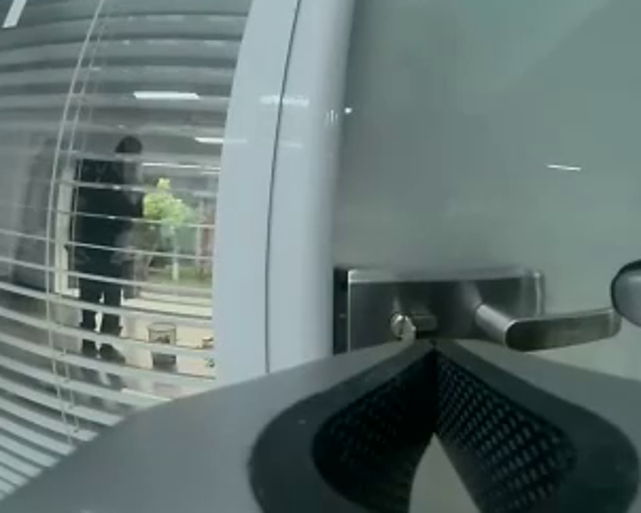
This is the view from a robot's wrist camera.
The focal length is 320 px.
### What depth does the camera see the surface at x=563, y=77 at?
Approx. 213 millimeters.

### How far does the handle at x=487, y=316 lie from the point of view of this shot?
Approx. 209 millimeters.

### Which is at less depth: the surface at x=323, y=119 or the surface at x=400, y=73?
The surface at x=323, y=119.

